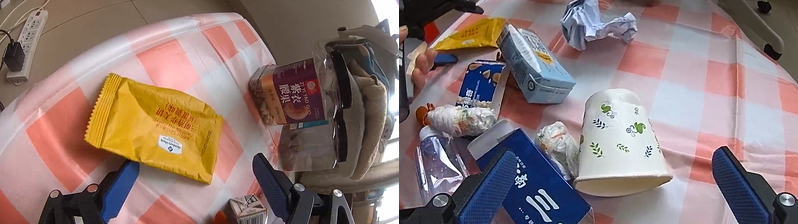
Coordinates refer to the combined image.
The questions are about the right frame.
Input: Out of the crumpled paper ball at (596, 20) and the tipped-over paper cup at (622, 144), which one is the farther away?
Output: the crumpled paper ball
Input: How long is the tipped-over paper cup at (622, 144), as best you can tell?
Output: 97 mm
Input: From the camera, how far is the checkered table at (714, 79)?
Output: 288 mm
